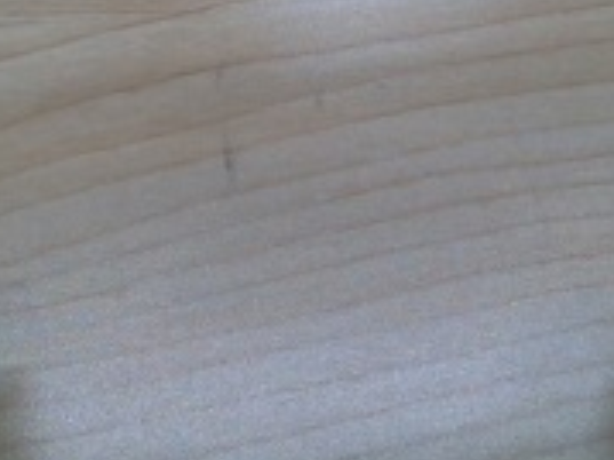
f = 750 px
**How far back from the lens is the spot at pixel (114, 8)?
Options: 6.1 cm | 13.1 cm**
13.1 cm

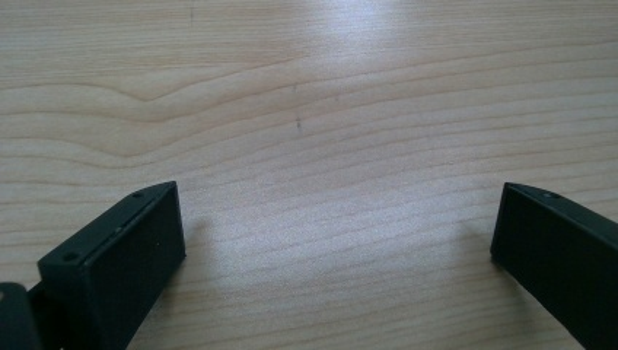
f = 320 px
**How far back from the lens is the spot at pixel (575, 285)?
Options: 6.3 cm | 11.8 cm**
6.3 cm

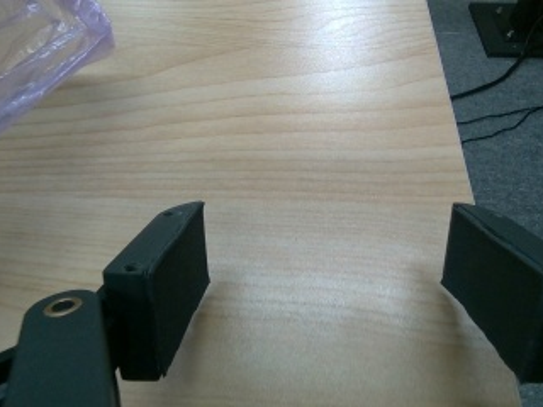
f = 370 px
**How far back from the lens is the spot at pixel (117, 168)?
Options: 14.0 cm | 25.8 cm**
14.0 cm

